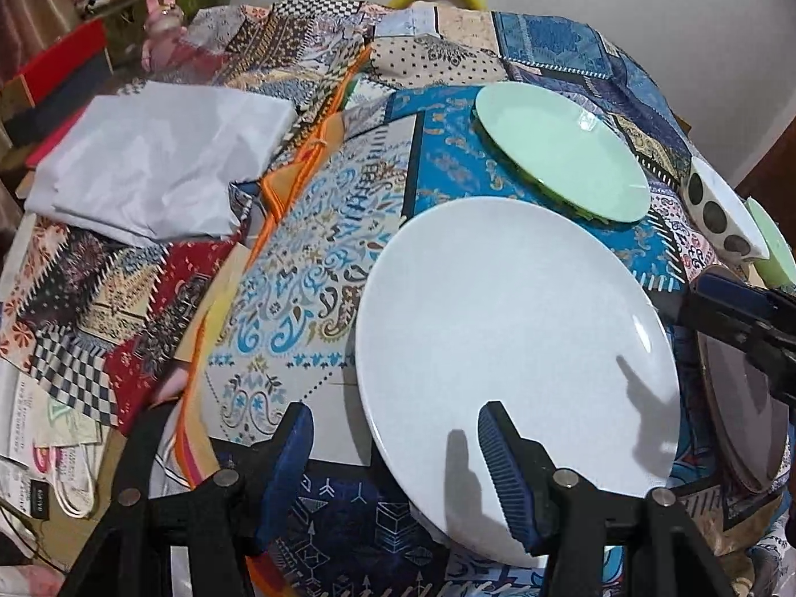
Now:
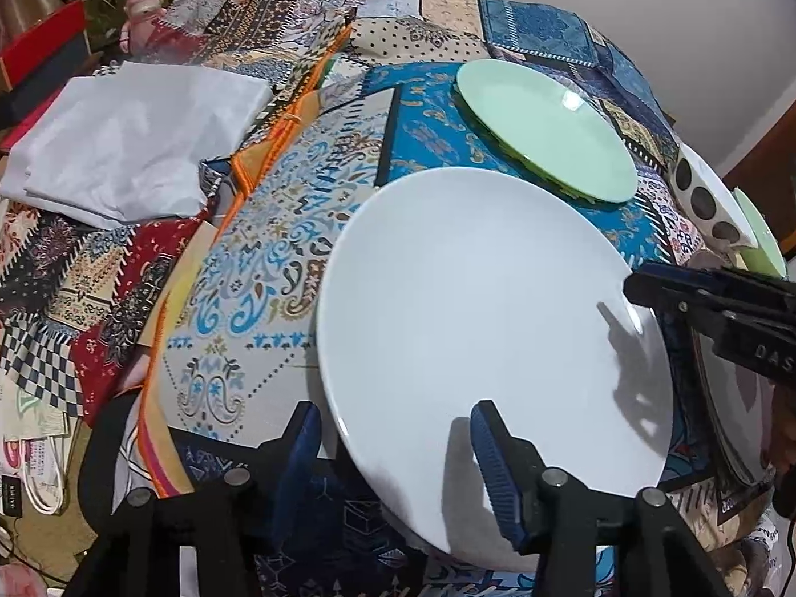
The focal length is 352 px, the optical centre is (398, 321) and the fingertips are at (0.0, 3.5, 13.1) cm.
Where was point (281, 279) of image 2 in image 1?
[318, 304]
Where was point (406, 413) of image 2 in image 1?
[434, 425]
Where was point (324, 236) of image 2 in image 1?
[356, 264]
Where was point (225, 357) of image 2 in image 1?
[267, 374]
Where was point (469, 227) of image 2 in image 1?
[489, 255]
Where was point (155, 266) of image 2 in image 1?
[190, 285]
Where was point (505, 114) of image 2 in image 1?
[522, 138]
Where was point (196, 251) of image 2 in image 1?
[231, 272]
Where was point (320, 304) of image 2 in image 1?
[357, 328]
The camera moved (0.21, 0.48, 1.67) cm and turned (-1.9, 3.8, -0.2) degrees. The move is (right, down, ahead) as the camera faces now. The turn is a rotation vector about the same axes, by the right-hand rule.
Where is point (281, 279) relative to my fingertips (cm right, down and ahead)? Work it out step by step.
Same point in image 1: (318, 304)
Lens distortion: small
Corrected for the turn = (318, 304) rotated by (1.9, -3.8, 0.2) degrees = (293, 292)
Parallax in y = 292 - 279 = 13 px
Pixels from centre = 292 - 321 = -29 px
Depth = (focal length * move down - pixels from centre * move ahead) / parallax = (352 * 0.48 - (-29) * 1.67) / 13 = (168.96 - (-48.43)) / 13 = 217.39 / 13 = 16.7 cm
Right of the camera ~ -5.8 cm
Down from the camera ~ -2.1 cm
Offset = (right, down, depth) - fingertips = (-5.8, -2.1, 16.7) - (0.0, 3.5, 13.1) = (-5.8, -5.6, 3.6) cm
Between the fingers? no
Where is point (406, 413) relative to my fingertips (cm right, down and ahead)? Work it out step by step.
Same point in image 1: (434, 425)
Lens distortion: small
Corrected for the turn = (434, 425) rotated by (1.9, -3.8, 0.2) degrees = (410, 412)
Parallax in x = 410 - 406 = 4 px, too small to triangulate
Estimated depth ~ 11.3 cm
Right of the camera = (x - centre x) * depth / focal length = (406 - 398) * 11.3 / 352 = 0.3 cm
Down from the camera = (y - centre y) * depth / focal length = (413 - 321) * 11.3 / 352 = 3.0 cm
Offset = (right, down, depth) - fingertips = (0.3, 3.0, 11.3) - (0.0, 3.5, 13.1) = (0.3, -0.5, -1.8) cm
Between the fingers? yes
